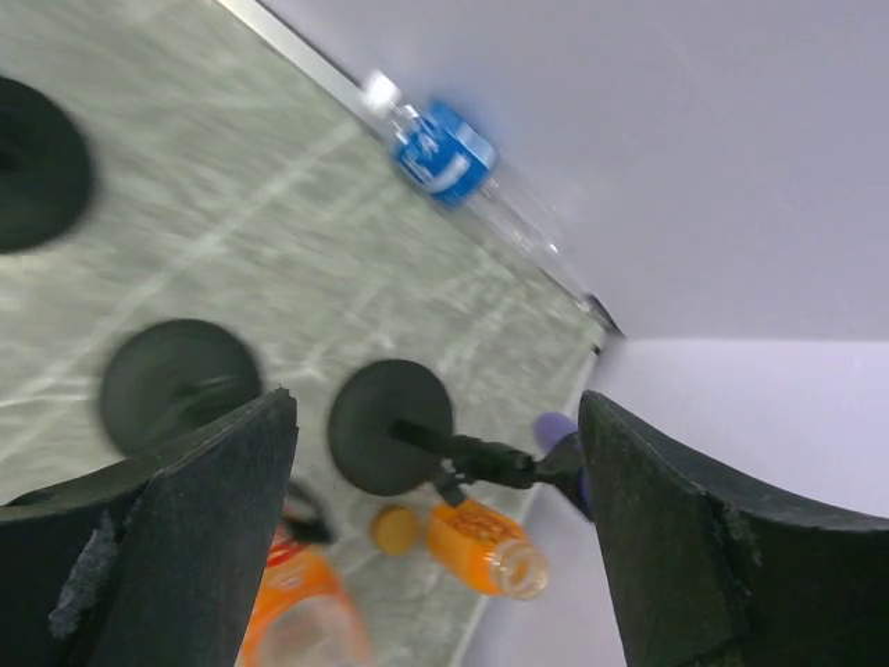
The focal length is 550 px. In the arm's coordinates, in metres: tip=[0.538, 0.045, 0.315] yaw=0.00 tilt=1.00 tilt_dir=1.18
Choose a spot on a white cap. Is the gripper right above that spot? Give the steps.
White cap: pixel (381, 93)
Spot straight below the gripper: (252, 362)
Gap right in the picture ≈ 0.090 m
Gap up in the picture ≈ 0.209 m
Picture right, in the arm's axes = (cos(yaw), sin(yaw)) = (cos(0.00), sin(0.00)) = (1.000, 0.000)
Picture up, in the arm's axes = (-sin(yaw), cos(yaw)) = (0.000, 1.000)
Move = gap right × picture right + gap up × picture up = 0.090 × (1.000, 0.000) + 0.209 × (0.000, 1.000) = (0.090, 0.209) m
New position = tip + move = (0.538, 0.045) + (0.090, 0.209) = (0.628, 0.254) m
Distance to move = √(0.090² + 0.209²) = 0.228 m
Lined up (within 0.02 m)? 0.228 ≥ 0.02, so no
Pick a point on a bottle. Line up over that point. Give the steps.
Bottle: pixel (479, 545)
Spot straight below the gripper: (252, 362)
Gap right in the picture ≈ 0.155 m
Gap up in the picture ≈ -0.142 m
Picture right, in the arm's axes = (cos(yaw), sin(yaw)) = (cos(0.00), sin(0.00)) = (1.000, 0.000)
Picture up, in the arm's axes = (-sin(yaw), cos(yaw)) = (0.000, 1.000)
Move = gap right × picture right + gap up × picture up = 0.155 × (1.000, 0.000) + (-0.142) × (0.000, 1.000) = (0.155, -0.142) m
New position = tip + move = (0.538, 0.045) + (0.155, -0.142) = (0.693, -0.097) m
Distance to move = √(0.155² + (-0.142)²) = 0.210 m
Lined up before moving (within 0.02 m)? 0.210 ≥ 0.02, so no
